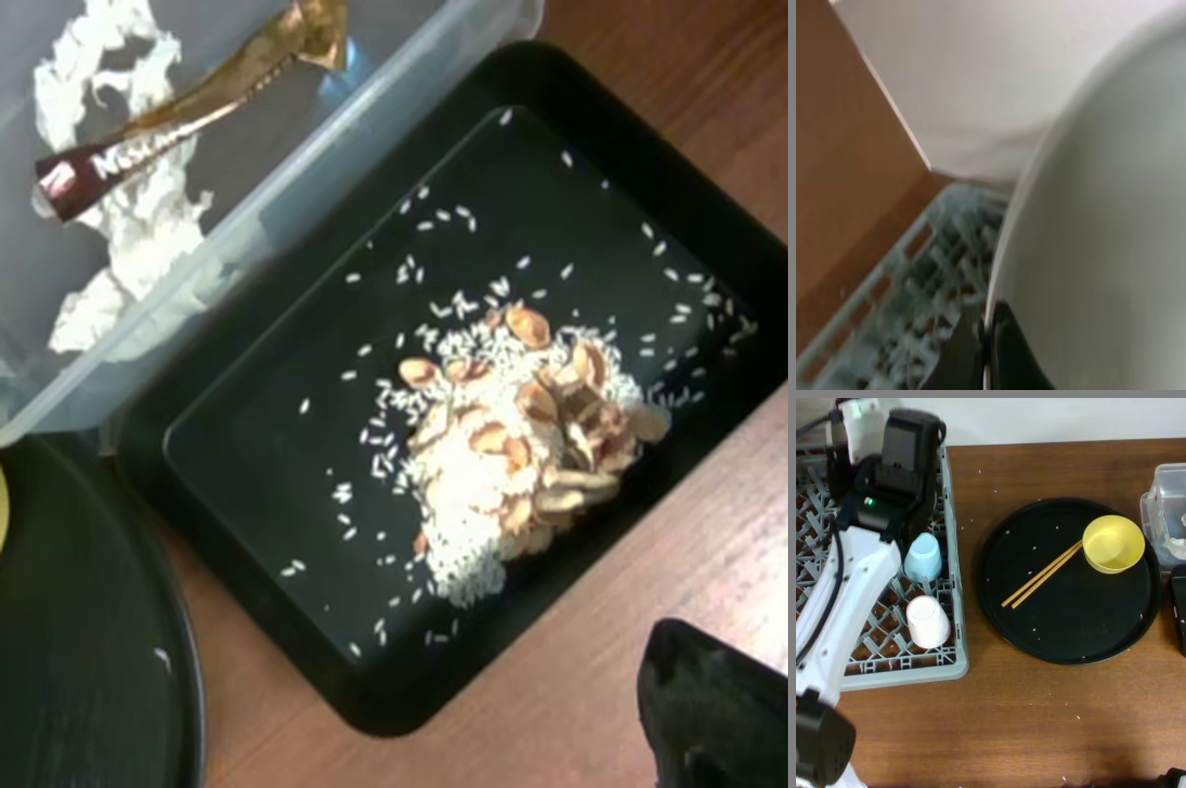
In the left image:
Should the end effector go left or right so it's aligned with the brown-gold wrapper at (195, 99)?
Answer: Left
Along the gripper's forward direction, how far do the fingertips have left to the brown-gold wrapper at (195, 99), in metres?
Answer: About 0.298 m
